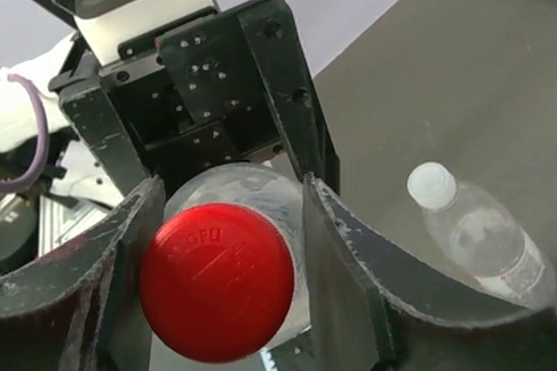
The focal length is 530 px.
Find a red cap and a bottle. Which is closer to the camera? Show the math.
Red cap: at (218, 268), depth ≈ 11.1 cm
Bottle: at (470, 226), depth ≈ 39.9 cm
Comparison: 11.1 < 39.9
Answer: red cap
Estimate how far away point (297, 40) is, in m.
0.231
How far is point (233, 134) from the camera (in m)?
0.260
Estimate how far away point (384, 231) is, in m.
0.113
